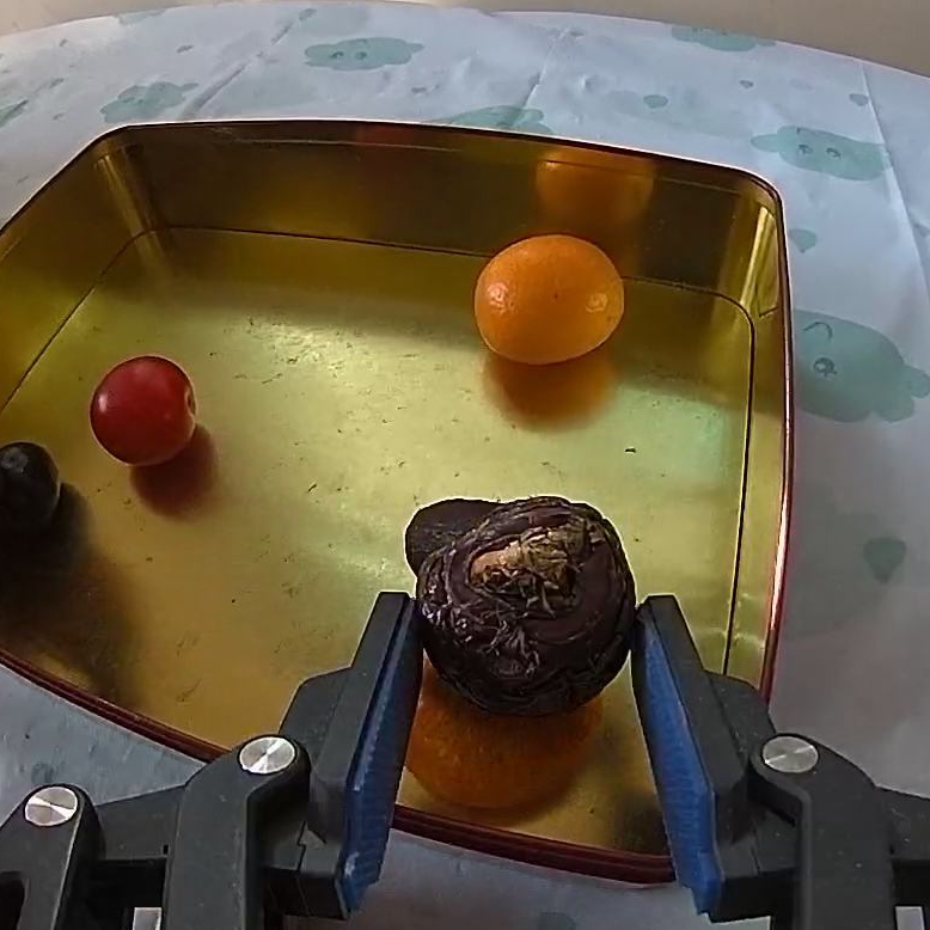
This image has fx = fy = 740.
To grasp the dark wrinkled fruit @ (x=525, y=600), the gripper must open about 3.4cm.
To grasp the large orange @ (x=544, y=293), the gripper must open about 4.0cm.
Looking at the dark wrinkled fruit @ (x=525, y=600) and the red tomato @ (x=140, y=407), what sits nearer the lens is the dark wrinkled fruit.
